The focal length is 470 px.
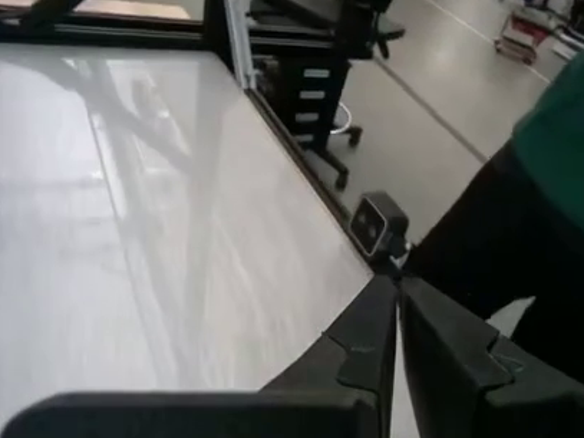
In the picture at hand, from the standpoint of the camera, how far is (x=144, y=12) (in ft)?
2.387

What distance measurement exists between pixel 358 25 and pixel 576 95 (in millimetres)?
460

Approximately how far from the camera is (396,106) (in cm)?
277.5

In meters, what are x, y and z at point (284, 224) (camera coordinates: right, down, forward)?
(-0.005, 0.005, 0.443)

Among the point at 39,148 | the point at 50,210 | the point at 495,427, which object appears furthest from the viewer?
the point at 39,148

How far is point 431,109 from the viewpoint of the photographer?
2848mm

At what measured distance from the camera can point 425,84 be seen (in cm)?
317.3

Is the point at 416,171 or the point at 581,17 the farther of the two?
the point at 581,17

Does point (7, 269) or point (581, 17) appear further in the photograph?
point (581, 17)

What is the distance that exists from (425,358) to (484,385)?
0.072 ft

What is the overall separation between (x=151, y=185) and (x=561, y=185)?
39.2cm

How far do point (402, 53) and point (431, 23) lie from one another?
3.599 ft

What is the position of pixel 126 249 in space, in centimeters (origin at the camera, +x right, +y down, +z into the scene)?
(-12.8, 2.4, 38.9)

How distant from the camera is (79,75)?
22.61 inches

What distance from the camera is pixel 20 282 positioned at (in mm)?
349

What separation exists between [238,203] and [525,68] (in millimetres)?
4337

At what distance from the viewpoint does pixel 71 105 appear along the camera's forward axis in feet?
1.715

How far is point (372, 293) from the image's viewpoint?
93mm

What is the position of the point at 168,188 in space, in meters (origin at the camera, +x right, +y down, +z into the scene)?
(-0.112, -0.028, 0.452)

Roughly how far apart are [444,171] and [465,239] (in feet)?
6.139

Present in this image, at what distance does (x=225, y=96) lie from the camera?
60.7 cm

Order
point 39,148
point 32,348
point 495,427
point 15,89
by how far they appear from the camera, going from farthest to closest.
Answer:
point 15,89
point 39,148
point 32,348
point 495,427

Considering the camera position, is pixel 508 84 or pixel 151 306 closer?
pixel 151 306
